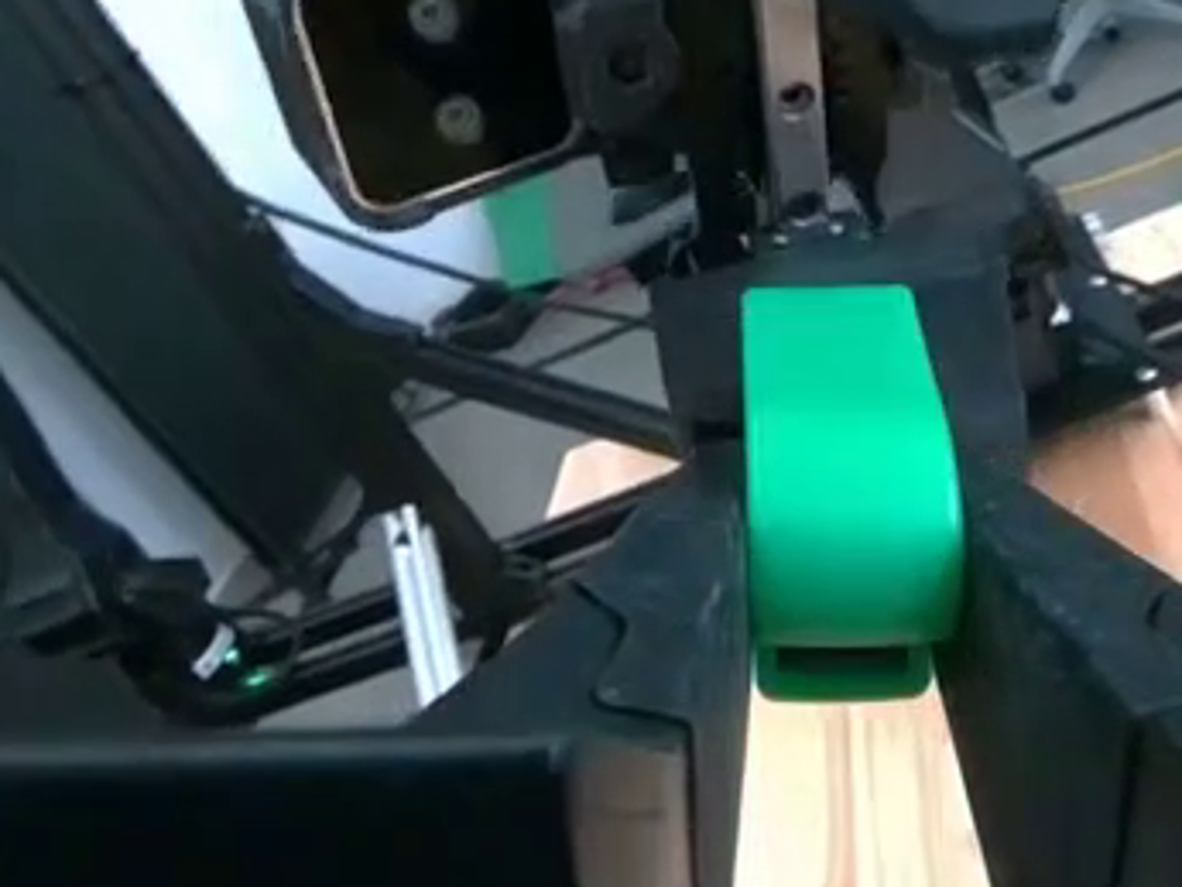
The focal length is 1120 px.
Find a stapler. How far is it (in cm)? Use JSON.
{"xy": [847, 484], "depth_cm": 8.8}
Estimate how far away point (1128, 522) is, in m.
0.530
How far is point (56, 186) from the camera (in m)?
2.639
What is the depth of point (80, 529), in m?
0.734
